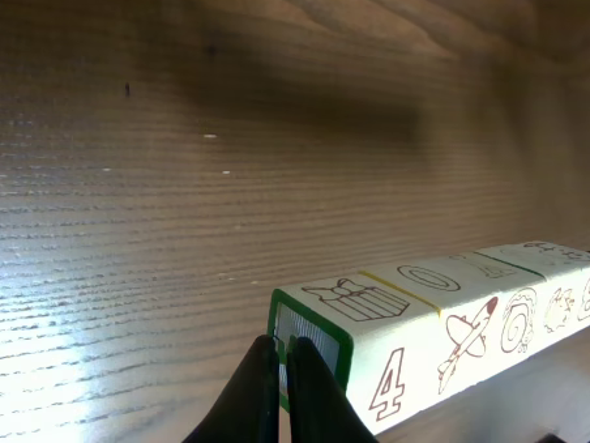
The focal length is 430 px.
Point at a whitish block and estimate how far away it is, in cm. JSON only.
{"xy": [419, 326], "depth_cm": 10.7}
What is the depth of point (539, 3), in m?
0.294
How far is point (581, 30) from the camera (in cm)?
33.5
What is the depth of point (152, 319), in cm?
18.6
